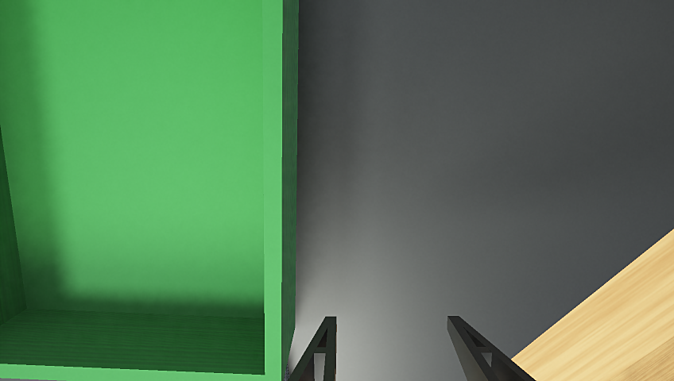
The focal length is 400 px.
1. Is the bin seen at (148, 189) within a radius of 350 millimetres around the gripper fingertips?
Yep.
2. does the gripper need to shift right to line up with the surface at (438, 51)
Yep.
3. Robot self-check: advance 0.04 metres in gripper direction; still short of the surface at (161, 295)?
Yep.
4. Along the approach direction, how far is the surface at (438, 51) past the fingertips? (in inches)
About 3 inches.
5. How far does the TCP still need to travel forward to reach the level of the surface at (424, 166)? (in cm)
About 9 centimetres.
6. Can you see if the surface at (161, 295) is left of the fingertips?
Yep.
